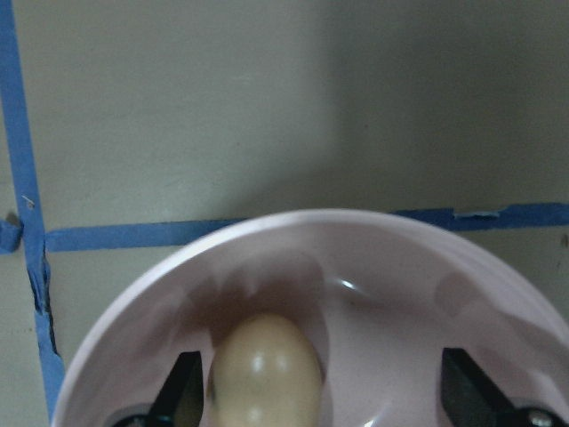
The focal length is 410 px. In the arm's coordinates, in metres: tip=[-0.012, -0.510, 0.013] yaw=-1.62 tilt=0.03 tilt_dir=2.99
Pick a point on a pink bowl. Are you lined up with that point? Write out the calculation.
Pink bowl: at (382, 289)
Where the gripper would land: (318, 362)
Error right in the image ≈ 0.026 m
Error up in the image ≈ 0.026 m
Image right, in the arm's axes = (cos(yaw), sin(yaw)) = (cos(-1.62), sin(-1.62)) = (-0.049, -0.999)
Image up, in the arm's axes = (-sin(yaw), cos(yaw)) = (0.999, -0.049)
Move = error right × image right + error up × image up = 0.026 × (-0.049, -0.999) + 0.026 × (0.999, -0.049) = (0.025, -0.027) m
Goal = tip + move = (-0.012, -0.510) + (0.025, -0.027) = (0.013, -0.537) m
Length of the move = √(0.025² + (-0.027)²) = 0.037 m
Lined up (within 0.02 m)? 0.037 ≥ 0.02, so no
